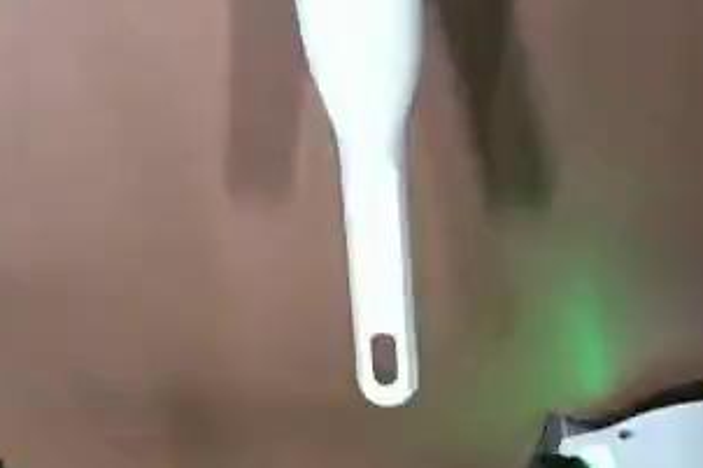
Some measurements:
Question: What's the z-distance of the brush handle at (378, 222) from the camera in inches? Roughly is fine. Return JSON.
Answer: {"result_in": 13}

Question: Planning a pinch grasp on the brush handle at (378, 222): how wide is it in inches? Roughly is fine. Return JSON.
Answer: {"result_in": 1}

